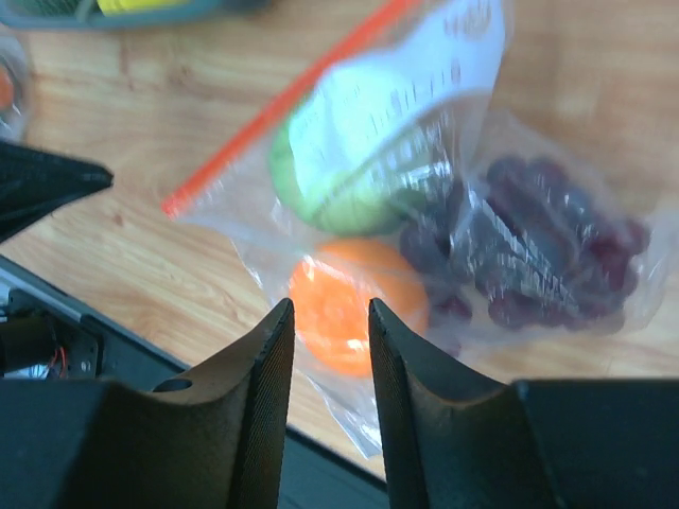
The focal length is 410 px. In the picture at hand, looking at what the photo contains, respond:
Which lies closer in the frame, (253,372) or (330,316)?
(253,372)

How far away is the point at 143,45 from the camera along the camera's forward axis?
41.0 cm

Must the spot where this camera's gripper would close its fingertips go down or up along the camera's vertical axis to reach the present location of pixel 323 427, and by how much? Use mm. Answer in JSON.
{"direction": "down", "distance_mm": 127}

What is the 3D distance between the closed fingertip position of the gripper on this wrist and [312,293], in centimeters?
7.8

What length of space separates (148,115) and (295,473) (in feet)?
1.221

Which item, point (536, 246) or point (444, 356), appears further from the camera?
point (536, 246)

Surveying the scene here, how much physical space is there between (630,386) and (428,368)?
0.051m

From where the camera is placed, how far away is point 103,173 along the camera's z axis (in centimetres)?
21.0

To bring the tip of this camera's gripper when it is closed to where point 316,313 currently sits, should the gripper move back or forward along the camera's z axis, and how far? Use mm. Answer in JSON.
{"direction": "forward", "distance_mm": 76}

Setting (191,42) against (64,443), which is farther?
(191,42)

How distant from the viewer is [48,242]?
1.705 ft

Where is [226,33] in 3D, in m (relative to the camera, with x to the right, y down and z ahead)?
(-0.095, -0.193, 0.359)

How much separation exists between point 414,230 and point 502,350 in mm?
109

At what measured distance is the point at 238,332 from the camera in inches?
14.96

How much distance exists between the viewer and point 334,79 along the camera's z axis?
0.211 m

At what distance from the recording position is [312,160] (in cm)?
22.6

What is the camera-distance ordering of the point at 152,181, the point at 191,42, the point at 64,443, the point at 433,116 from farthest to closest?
the point at 152,181 > the point at 191,42 > the point at 433,116 > the point at 64,443

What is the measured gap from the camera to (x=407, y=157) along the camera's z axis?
215mm

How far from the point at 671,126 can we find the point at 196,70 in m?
0.363

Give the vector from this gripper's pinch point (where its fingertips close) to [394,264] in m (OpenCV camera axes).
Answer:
(0.034, -0.014, 0.078)

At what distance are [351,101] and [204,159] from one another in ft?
0.713

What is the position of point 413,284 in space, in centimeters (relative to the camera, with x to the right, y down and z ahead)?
(4.3, 1.8, 22.6)

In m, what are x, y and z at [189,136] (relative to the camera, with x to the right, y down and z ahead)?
(-0.138, -0.111, 0.390)

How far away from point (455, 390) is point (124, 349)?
474mm

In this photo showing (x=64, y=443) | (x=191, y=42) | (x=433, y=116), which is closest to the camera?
(x=64, y=443)

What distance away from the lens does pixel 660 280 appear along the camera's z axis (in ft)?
0.751

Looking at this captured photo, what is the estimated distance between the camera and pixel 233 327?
382 millimetres
